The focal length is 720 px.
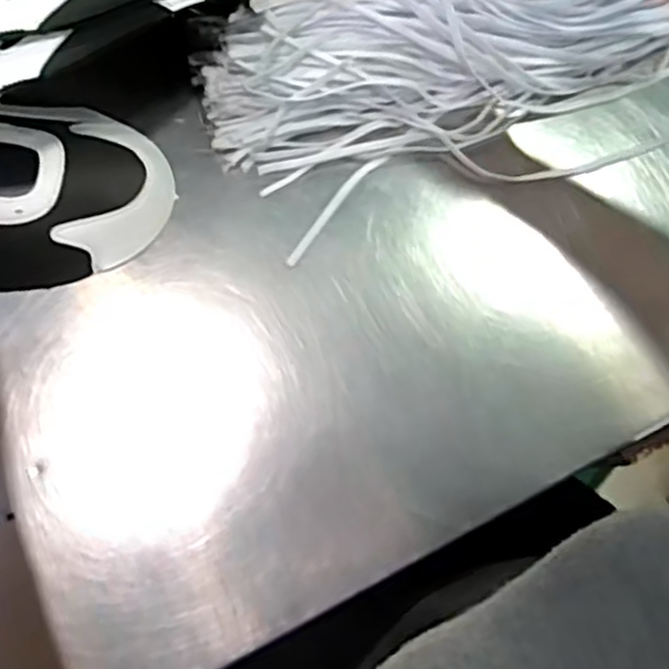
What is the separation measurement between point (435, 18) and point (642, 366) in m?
0.27

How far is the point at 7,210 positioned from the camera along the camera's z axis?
16.79 inches

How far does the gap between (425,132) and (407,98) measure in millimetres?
28

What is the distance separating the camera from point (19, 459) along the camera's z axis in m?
0.45

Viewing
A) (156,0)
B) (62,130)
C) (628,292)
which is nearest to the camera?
(156,0)

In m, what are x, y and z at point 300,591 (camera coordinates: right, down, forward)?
(-0.022, 0.138, 0.465)

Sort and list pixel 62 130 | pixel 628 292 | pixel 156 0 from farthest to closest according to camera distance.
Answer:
pixel 628 292
pixel 62 130
pixel 156 0

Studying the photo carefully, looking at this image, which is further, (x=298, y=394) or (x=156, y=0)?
(x=298, y=394)

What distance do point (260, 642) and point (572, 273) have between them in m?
0.30

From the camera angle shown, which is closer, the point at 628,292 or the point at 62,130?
the point at 62,130

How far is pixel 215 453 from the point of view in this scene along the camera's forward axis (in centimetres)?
47.4

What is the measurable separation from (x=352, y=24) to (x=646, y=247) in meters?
0.25

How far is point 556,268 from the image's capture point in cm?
50.4

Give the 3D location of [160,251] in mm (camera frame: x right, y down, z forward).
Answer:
(-119, -60, 480)

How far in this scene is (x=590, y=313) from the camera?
501 millimetres

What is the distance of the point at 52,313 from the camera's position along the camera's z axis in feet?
1.52

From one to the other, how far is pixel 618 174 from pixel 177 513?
14.72 inches

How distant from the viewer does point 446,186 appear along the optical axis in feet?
1.66

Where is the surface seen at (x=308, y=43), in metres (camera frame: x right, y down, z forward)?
(-0.018, -0.203, 0.466)

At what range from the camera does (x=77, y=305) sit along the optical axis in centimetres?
46.7

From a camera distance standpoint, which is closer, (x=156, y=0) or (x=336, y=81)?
(x=156, y=0)

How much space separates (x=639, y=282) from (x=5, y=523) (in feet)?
1.41

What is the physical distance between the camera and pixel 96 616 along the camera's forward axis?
446 mm
